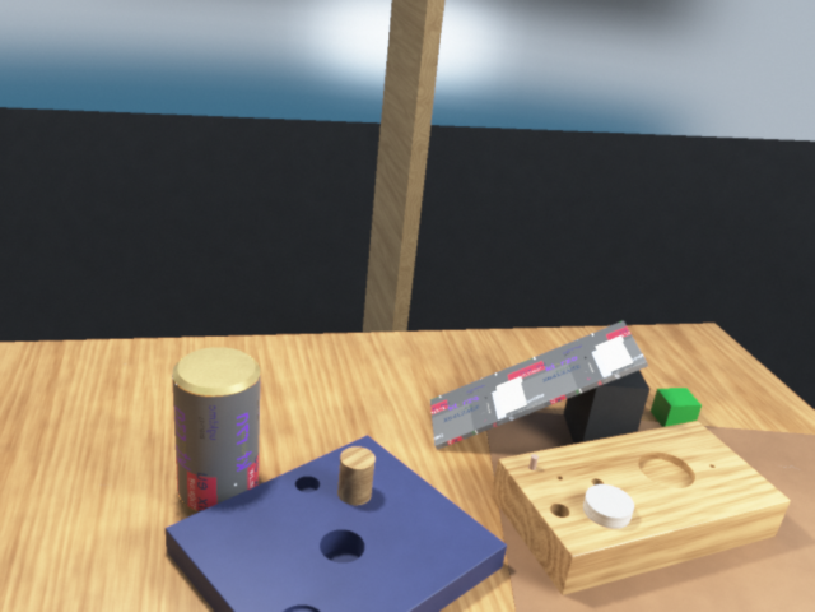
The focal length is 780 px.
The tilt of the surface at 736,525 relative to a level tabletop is 90°.
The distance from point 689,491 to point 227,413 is 0.384 m.
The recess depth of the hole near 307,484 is 0.012 m.
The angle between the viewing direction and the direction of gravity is 63°.
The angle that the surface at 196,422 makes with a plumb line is 0°.
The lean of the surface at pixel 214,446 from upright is 0°.
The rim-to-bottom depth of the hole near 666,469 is 0.008 m.
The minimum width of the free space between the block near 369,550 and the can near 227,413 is 0.004 m.
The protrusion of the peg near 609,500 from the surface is 0.012 m.
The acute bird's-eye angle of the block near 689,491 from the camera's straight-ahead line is 65°.
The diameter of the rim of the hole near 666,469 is 0.048 m.
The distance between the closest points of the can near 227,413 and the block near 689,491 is 0.201 m.
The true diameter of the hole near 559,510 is 0.016 m.
